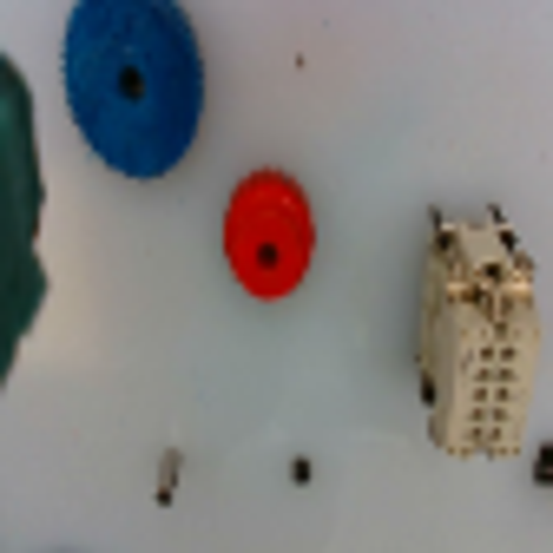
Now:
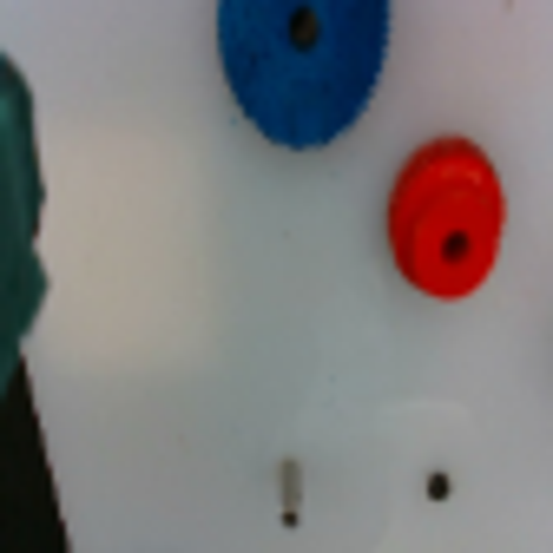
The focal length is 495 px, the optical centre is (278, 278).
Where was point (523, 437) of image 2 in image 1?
out of view
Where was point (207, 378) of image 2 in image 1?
[303, 390]
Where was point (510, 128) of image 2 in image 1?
out of view
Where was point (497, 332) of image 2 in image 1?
out of view
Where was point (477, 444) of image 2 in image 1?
out of view
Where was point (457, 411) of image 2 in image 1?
out of view
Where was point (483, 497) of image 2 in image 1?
out of view
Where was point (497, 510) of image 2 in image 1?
out of view
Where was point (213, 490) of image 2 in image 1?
[301, 513]
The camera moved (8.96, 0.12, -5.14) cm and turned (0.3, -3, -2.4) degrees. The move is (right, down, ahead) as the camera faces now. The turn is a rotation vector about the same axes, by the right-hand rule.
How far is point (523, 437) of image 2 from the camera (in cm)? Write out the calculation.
Match in image 1: out of view, so can't triangulate
Depth by eye ≈ 38.8 cm
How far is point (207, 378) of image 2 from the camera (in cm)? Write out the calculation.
Match in image 1: (303, 390)
Lens distortion: small
With the camera's turn undone = (303, 390) rotated by (-0.3, 3, 2.4) degrees = (324, 395)
Parallax in x = 324 - 207 = 117 px
Pixels from centre = 324 - 278 = 46 px
Depth = (focal length · move right - pixels from centre · move ahead) / parallax = (495 · 8.96 - 46 · (-5.14)) / 117 = (4435.2 - (-236.44)) / 117 = 4671.64 / 117 = 39.9 cm
